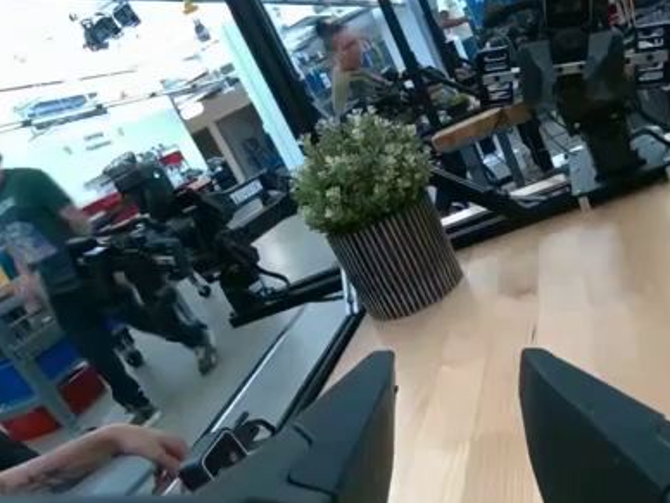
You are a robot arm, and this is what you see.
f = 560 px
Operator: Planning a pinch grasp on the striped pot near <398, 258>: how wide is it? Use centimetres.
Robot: 11.7 cm
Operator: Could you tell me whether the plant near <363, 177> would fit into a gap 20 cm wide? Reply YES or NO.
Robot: YES
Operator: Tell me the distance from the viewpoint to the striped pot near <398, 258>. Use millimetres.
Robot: 604 mm
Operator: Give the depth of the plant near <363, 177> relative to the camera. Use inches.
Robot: 22.7 in
